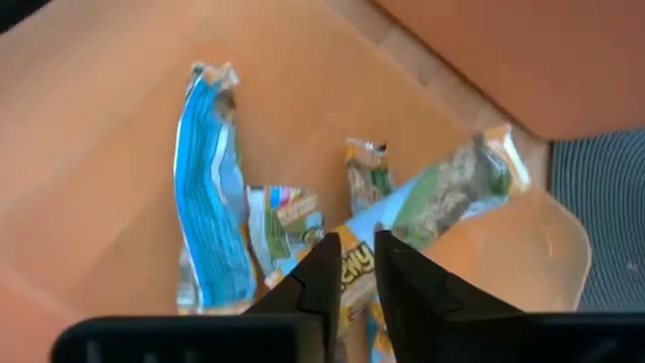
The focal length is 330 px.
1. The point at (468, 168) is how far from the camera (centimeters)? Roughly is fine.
15
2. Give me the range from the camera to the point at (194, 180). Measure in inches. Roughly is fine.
6
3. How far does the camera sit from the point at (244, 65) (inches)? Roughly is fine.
8
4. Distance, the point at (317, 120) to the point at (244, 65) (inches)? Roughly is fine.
2
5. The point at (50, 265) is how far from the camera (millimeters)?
153
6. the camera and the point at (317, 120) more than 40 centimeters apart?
no
